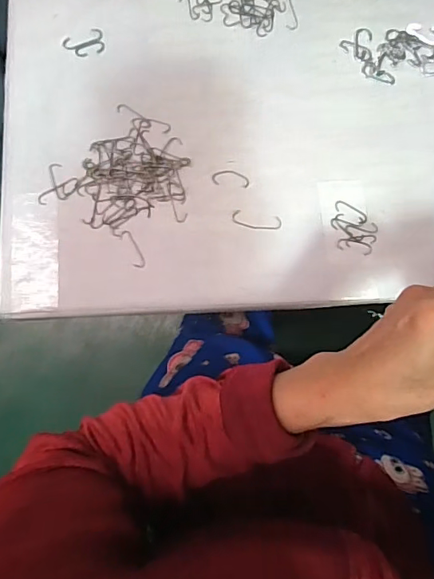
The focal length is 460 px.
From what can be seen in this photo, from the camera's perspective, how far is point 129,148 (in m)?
0.471

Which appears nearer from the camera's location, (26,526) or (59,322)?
(26,526)

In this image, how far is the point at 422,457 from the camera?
0.534 metres

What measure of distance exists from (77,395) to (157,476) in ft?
3.504

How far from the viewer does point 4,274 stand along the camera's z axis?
0.486 m

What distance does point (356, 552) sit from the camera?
11.21 inches

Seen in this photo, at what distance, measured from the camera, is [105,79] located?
0.477m

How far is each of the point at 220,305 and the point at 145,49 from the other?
28.6 cm

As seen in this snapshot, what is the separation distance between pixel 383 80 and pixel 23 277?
420 mm

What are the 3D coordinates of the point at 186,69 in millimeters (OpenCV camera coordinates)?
(-33, -236, 467)

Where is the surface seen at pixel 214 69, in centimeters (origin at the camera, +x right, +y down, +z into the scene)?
(-0.3, -23.4, 46.1)

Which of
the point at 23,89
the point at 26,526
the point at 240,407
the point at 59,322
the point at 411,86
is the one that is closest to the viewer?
the point at 26,526

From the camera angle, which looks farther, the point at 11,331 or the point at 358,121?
the point at 11,331

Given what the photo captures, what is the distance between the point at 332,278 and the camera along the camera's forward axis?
1.474 ft

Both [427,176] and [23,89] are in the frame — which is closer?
[427,176]

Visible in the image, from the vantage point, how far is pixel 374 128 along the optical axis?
1.447 ft

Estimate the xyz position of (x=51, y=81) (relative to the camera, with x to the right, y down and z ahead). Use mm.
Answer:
(-177, -225, 480)

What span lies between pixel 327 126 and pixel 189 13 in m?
0.198

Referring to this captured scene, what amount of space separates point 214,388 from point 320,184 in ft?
0.762

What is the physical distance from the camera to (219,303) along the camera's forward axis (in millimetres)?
465

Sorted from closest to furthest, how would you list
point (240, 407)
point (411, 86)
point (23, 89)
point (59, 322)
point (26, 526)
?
point (26, 526), point (240, 407), point (411, 86), point (23, 89), point (59, 322)

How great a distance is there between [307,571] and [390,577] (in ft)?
0.167

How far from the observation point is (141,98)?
1.551 feet
